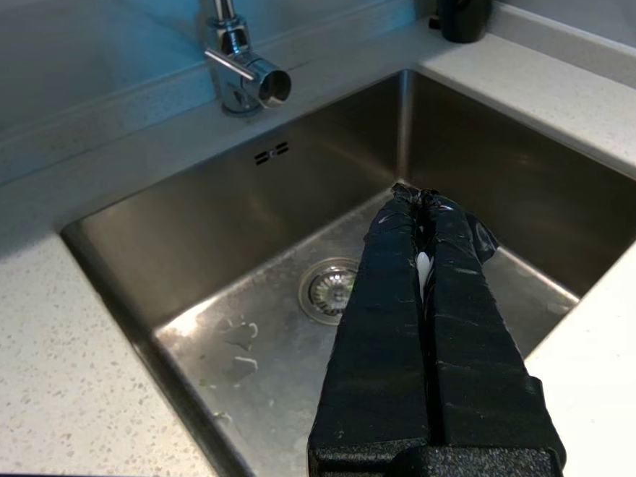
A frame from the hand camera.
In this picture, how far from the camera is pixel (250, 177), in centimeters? 60.2 cm
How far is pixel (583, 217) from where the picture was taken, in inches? 21.6 in
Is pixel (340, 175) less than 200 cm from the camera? Yes
